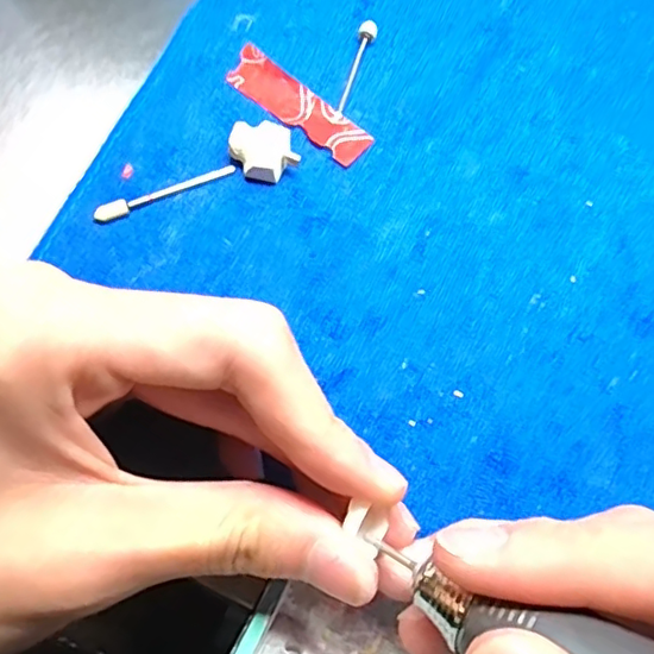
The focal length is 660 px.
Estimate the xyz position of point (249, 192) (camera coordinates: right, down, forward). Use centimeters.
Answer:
(-2.6, -4.5, 22.3)

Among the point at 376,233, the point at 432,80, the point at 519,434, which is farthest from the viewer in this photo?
the point at 432,80

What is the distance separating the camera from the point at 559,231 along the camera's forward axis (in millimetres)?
217

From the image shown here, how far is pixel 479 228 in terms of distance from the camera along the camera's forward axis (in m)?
0.218

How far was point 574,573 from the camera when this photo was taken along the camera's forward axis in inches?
4.34

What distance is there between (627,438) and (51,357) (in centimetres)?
15.6

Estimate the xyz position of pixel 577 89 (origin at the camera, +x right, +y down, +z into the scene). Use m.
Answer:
(0.092, -0.087, 0.243)

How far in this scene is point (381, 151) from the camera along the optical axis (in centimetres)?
22.8

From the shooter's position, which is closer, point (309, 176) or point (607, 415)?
point (607, 415)

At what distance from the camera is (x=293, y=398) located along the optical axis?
13.1cm

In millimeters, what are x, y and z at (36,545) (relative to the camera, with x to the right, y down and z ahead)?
(-56, 42, 128)

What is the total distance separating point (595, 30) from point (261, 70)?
130 mm

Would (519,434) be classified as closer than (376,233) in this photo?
Yes

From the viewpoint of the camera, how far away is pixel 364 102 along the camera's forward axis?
23.8 centimetres

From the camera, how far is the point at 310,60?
0.246m

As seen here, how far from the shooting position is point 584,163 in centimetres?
22.8

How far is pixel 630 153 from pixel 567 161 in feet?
0.075

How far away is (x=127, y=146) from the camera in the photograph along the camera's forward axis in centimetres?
22.8

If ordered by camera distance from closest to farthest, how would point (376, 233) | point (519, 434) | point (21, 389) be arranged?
point (21, 389) → point (519, 434) → point (376, 233)

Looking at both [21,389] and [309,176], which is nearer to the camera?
[21,389]

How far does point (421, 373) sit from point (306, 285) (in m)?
0.046

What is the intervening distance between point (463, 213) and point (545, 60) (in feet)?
0.254
